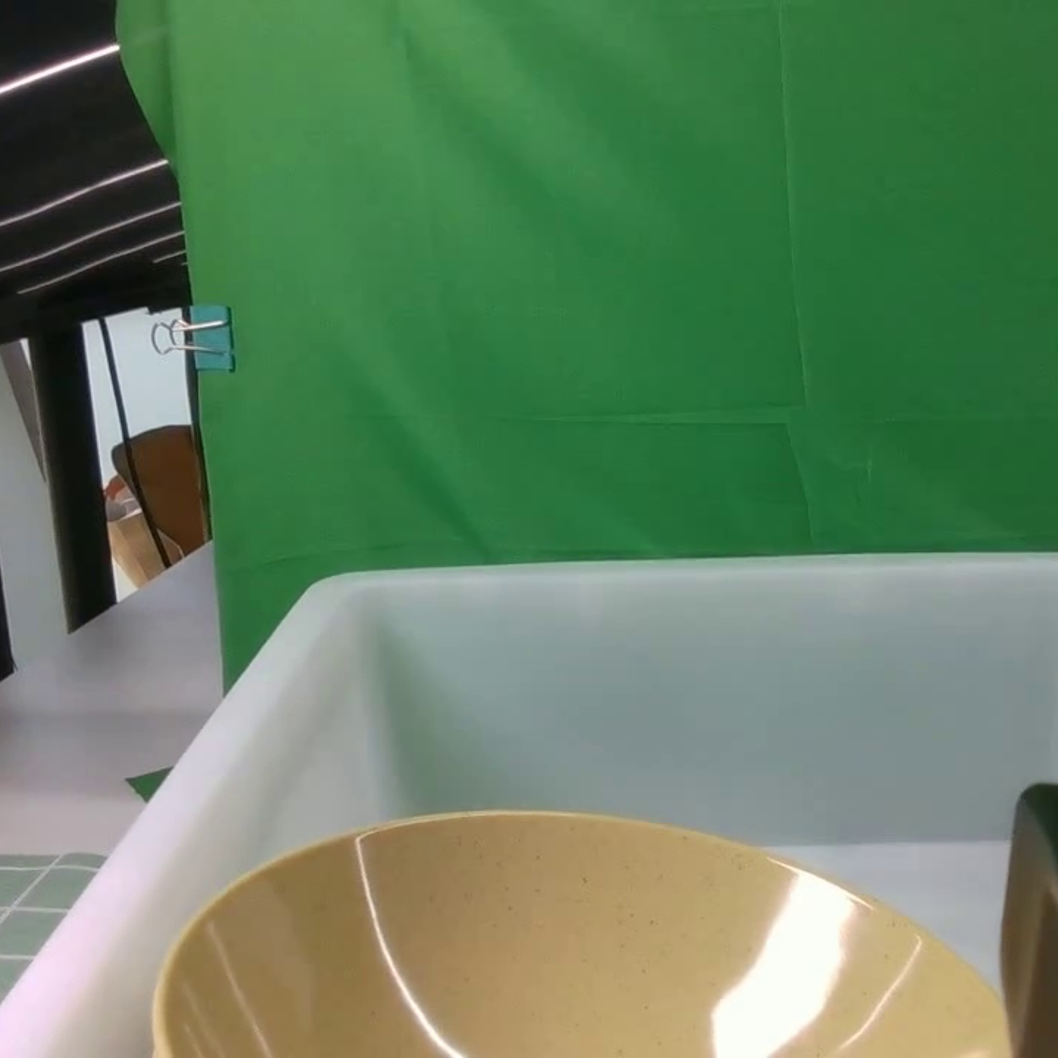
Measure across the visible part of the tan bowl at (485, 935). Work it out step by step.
True span: about 21.3 cm
Edges: (182, 935), (930, 935)
Span in the image = 930 - 182 = 748 px
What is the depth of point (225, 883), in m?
0.433
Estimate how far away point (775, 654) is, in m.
0.660
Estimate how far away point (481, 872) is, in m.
0.439
